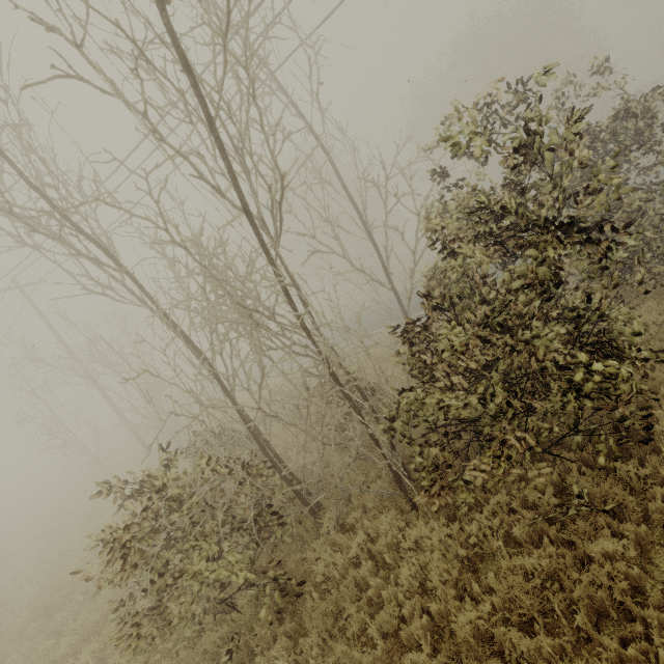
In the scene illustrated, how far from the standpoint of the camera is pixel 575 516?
15.5 ft

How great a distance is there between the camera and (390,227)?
938 cm

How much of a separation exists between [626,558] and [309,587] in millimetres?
4756

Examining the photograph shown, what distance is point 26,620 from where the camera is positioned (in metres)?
9.83

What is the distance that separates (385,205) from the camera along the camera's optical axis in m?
9.90

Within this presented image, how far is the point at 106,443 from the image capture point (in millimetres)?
34062

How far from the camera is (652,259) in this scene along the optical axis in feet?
25.0

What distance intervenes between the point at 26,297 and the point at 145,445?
10.3 m

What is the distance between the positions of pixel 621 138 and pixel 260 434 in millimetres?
10004

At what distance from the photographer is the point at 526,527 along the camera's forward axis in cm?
482

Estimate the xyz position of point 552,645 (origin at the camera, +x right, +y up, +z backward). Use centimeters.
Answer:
(250, -356, -376)

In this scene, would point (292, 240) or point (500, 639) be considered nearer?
point (500, 639)

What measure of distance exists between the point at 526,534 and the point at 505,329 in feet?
10.8

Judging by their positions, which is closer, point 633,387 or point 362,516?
point 633,387

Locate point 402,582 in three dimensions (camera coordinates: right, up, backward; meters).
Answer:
(1.16, -4.15, -5.50)

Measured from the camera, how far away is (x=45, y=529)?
16.8 metres

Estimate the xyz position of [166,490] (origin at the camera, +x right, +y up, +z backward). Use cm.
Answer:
(-271, -259, -543)

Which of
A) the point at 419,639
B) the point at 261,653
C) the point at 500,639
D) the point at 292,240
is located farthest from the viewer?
the point at 292,240

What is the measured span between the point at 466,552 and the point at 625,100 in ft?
30.8

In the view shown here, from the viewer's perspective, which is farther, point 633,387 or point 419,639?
point 419,639

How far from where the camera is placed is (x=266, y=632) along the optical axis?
570 centimetres

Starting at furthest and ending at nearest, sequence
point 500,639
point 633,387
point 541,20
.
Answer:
point 541,20 > point 500,639 > point 633,387
